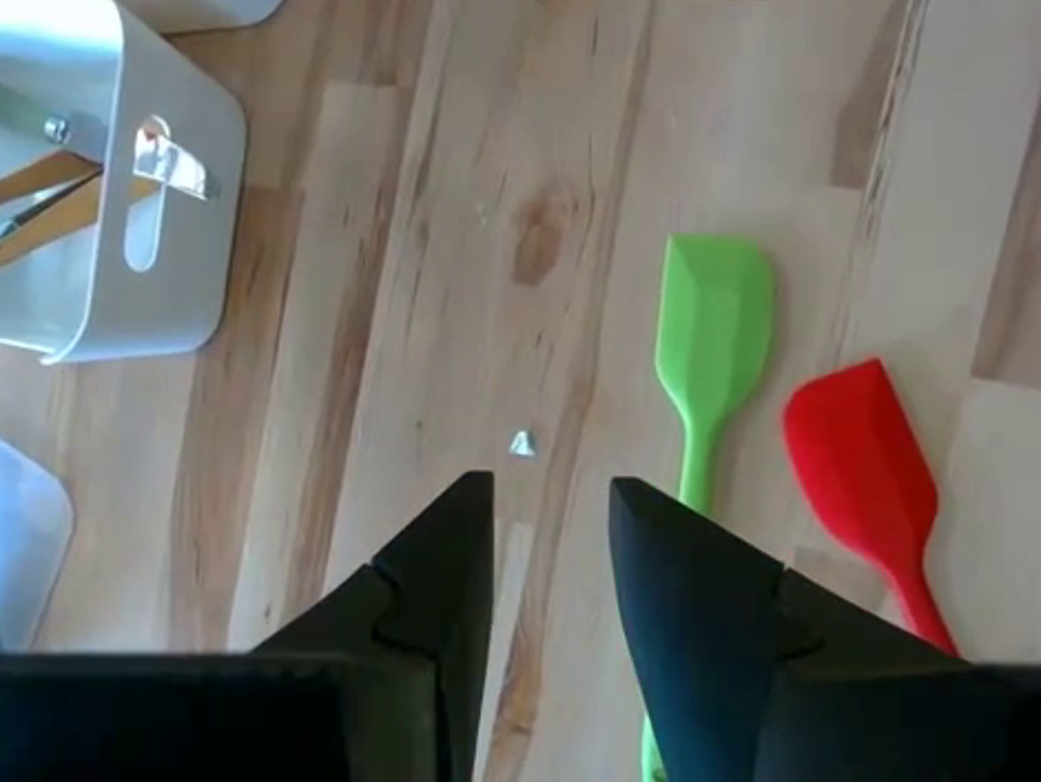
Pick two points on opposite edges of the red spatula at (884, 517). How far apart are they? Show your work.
Physical span ~ 3.5 cm
Endpoints: (835, 538), (937, 495)
Span in the image = sqrt((937 - 835)**2 + (538 - 495)**2) = 111 px
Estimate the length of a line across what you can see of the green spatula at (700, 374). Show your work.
Physical span ~ 3.4 cm
Endpoints: (659, 371), (758, 379)
Span in the image = sqrt((758 - 659)**2 + (379 - 371)**2) = 99 px
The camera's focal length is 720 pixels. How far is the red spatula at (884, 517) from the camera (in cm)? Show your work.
Depth = focal length * physical span / span in the image = 720 * 3.5 / 111 = 22.7 cm
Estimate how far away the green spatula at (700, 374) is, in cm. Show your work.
Depth = focal length * physical span / span in the image = 720 * 3.4 / 99 = 24.7 cm
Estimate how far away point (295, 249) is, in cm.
31.9
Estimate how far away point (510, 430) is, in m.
0.29
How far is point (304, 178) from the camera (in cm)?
31.7
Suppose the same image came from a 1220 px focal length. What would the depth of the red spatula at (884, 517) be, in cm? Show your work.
Depth = focal length * physical span / span in the image = 1220 * 3.5 / 111 = 38.5 cm
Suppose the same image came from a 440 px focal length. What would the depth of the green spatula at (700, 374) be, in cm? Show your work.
Depth = focal length * physical span / span in the image = 440 * 3.4 / 99 = 15.1 cm
